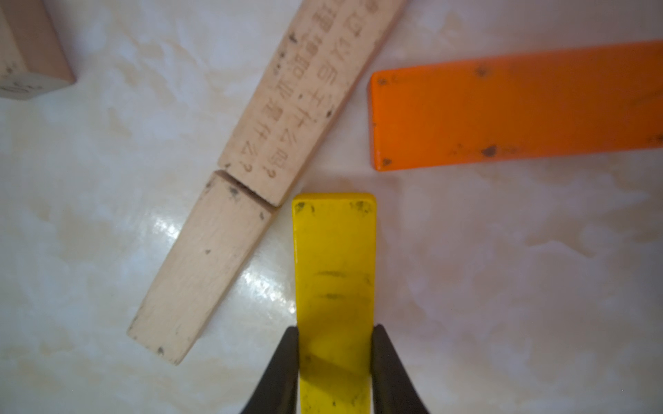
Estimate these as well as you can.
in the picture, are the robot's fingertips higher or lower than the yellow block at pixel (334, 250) Lower.
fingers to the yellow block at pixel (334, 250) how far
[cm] Approximately 4 cm.
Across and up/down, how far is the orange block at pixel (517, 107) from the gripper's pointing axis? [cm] 6 cm to the right, 8 cm up.
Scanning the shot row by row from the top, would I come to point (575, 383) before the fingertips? No.
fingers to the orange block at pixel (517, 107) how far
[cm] Approximately 10 cm.
